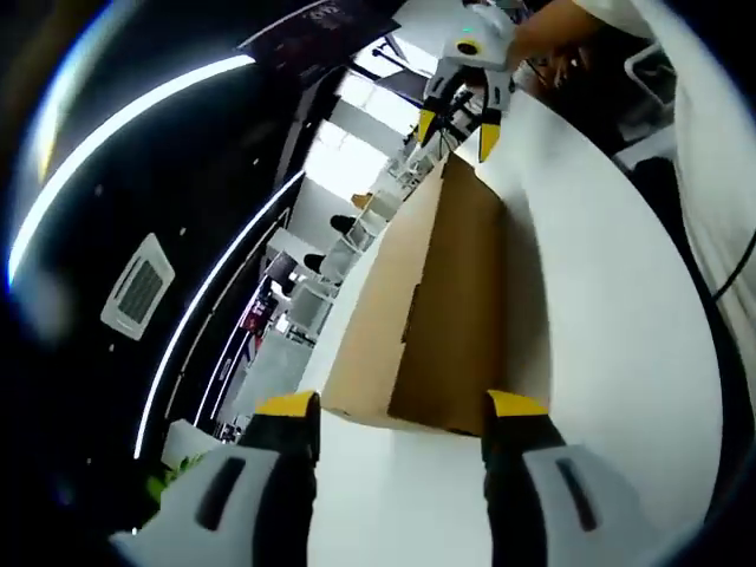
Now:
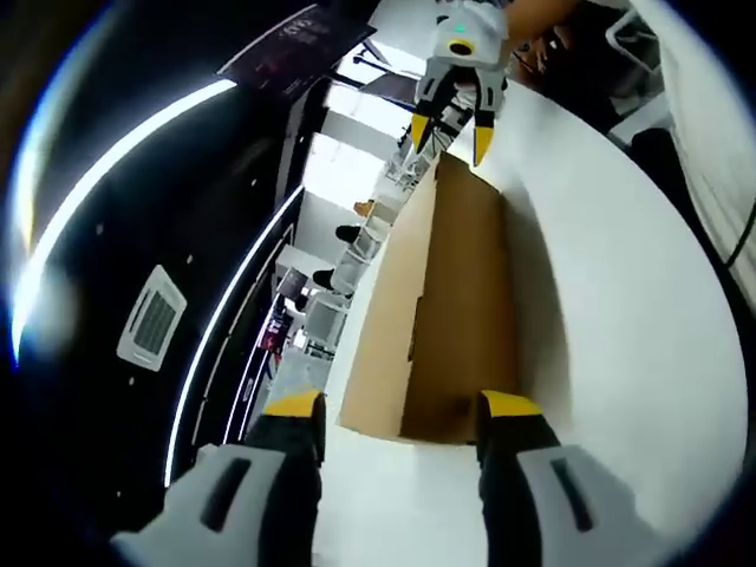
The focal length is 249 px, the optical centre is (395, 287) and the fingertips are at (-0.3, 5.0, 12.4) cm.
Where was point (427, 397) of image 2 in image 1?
[415, 386]
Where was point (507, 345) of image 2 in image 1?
[493, 342]
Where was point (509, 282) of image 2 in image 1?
[500, 285]
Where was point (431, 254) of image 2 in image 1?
[430, 247]
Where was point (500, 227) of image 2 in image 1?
[498, 233]
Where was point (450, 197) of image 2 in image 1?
[454, 196]
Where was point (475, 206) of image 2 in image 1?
[476, 209]
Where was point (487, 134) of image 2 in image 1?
[493, 131]
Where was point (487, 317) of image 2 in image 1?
[477, 313]
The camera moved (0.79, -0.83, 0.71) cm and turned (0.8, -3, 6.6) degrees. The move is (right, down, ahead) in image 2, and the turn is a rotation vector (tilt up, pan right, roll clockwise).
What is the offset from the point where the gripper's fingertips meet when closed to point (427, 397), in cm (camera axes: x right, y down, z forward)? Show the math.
In image 1: (415, 386)
Lens distortion: too large to triangulate
Depth by eye ≈ 12.4 cm
Right of the camera ≈ 1.8 cm
Down from the camera ≈ 5.9 cm
Offset = (right, down, depth) − fingertips = (1.8, 5.9, 12.4) − (-0.3, 5.0, 12.4) = (2.1, 0.9, 0.0) cm
Is that point where the fingertips would close? maybe
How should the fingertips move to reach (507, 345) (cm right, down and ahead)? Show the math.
In image 1: (493, 342)
Lens distortion: too large to triangulate
Depth by eye ≈ 17.6 cm
Right of the camera ≈ 8.7 cm
Down from the camera ≈ 4.5 cm
Offset = (right, down, depth) − fingertips = (8.7, 4.5, 17.6) − (-0.3, 5.0, 12.4) = (9.0, -0.5, 5.2) cm
Is that point where the fingertips would close? no
